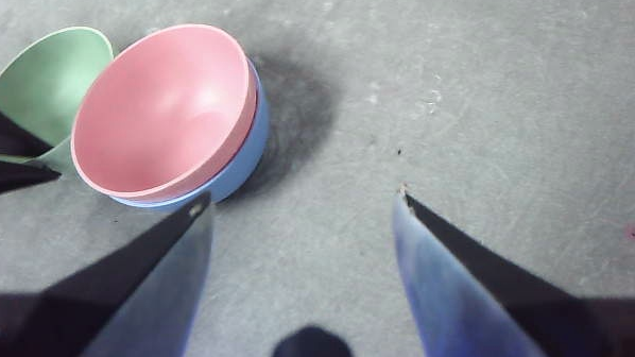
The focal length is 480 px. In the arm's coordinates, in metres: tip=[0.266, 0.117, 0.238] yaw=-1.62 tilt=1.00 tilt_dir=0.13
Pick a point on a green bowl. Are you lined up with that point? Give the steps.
Green bowl: pixel (39, 90)
Spot straight below the gripper: (392, 342)
Error right in the image ≈ -0.330 m
Error up in the image ≈ 0.237 m
Image right, in the arm's axes = (cos(yaw), sin(yaw)) = (cos(-1.62), sin(-1.62)) = (-0.049, -0.999)
Image up, in the arm's axes = (-sin(yaw), cos(yaw)) = (0.999, -0.049)
Move = error right × image right + error up × image up = -0.330 × (-0.049, -0.999) + 0.237 × (0.999, -0.049) = (0.253, 0.318) m
New position = tip + move = (0.266, 0.117) + (0.253, 0.318) = (0.519, 0.435) m
Distance to move = √(0.253² + 0.318²) = 0.406 m
Lined up (within 0.02 m)? 0.406 ≥ 0.02, so no
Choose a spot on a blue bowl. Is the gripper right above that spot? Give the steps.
Blue bowl: pixel (238, 170)
Spot straight below the gripper: (392, 342)
Error right in the image ≈ -0.092 m
Error up in the image ≈ 0.104 m
Image right, in the arm's axes = (cos(yaw), sin(yaw)) = (cos(-1.62), sin(-1.62)) = (-0.049, -0.999)
Image up, in the arm's axes = (-sin(yaw), cos(yaw)) = (0.999, -0.049)
Move = error right × image right + error up × image up = -0.092 × (-0.049, -0.999) + 0.104 × (0.999, -0.049) = (0.108, 0.087) m
New position = tip + move = (0.266, 0.117) + (0.108, 0.087) = (0.374, 0.204) m
Distance to move = √(0.108² + 0.087²) = 0.139 m
Lined up (within 0.02 m)? 0.139 ≥ 0.02, so no
